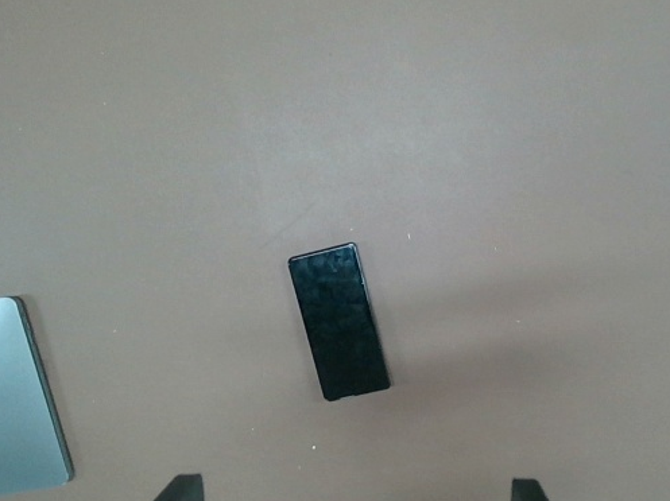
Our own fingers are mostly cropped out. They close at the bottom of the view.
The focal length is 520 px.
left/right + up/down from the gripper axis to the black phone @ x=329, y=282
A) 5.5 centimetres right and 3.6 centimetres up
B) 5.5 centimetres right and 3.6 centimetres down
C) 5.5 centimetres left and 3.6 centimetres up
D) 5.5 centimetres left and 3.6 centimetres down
C) 5.5 centimetres left and 3.6 centimetres up
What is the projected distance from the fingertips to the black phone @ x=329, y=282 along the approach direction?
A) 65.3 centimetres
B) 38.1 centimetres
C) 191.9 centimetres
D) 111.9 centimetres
B) 38.1 centimetres
